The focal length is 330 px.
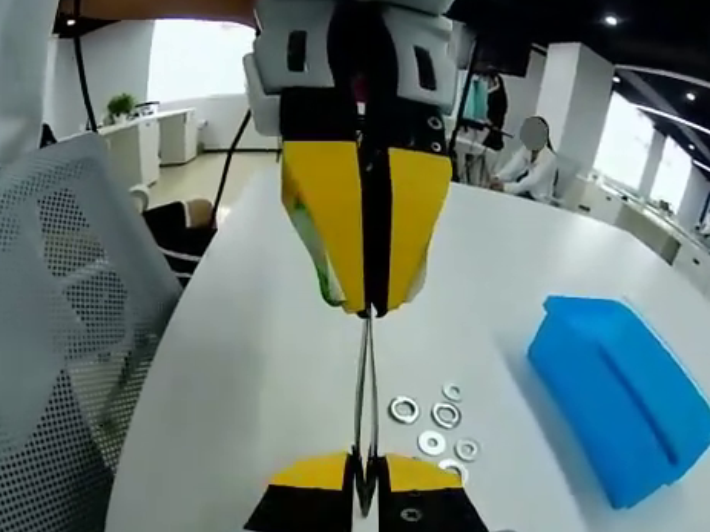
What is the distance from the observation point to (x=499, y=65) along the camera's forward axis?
4.827ft

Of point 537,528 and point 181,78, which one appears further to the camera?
point 181,78

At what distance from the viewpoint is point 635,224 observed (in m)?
2.169

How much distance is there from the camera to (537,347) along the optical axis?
0.726 feet

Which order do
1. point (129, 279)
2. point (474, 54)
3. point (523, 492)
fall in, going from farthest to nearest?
1. point (474, 54)
2. point (129, 279)
3. point (523, 492)

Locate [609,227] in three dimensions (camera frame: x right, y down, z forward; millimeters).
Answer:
(812, -156, 807)

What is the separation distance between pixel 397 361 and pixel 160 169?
425.4cm

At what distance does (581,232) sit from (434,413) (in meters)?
0.690

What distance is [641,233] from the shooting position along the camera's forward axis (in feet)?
7.135

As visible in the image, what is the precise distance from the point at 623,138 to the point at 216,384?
5.822m

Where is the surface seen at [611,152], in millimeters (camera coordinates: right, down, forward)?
(3837, -1917, 3601)

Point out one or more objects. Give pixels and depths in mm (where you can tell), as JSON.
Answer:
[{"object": "mesh chair", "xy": [14, 379]}, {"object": "tweezers", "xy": [365, 379]}, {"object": "washers", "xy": [445, 416], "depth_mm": 176}]

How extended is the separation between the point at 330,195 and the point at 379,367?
0.501 ft

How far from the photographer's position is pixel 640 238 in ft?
7.222

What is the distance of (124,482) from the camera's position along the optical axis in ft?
0.344

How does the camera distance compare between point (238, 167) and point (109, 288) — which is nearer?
point (109, 288)

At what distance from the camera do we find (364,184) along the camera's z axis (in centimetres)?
9.1

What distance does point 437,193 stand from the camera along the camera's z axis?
0.091 meters
